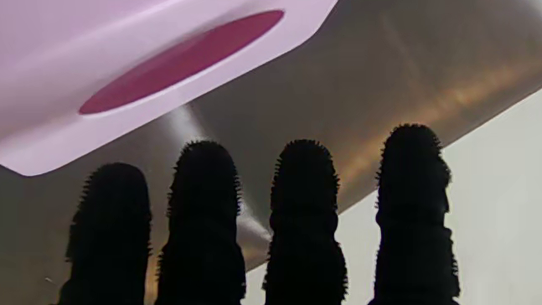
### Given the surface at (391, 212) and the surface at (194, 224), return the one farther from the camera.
surface at (391, 212)

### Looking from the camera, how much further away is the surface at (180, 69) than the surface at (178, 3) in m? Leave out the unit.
0.054

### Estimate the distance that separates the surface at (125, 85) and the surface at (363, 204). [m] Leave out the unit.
0.267

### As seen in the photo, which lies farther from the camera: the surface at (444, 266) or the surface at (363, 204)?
surface at (363, 204)

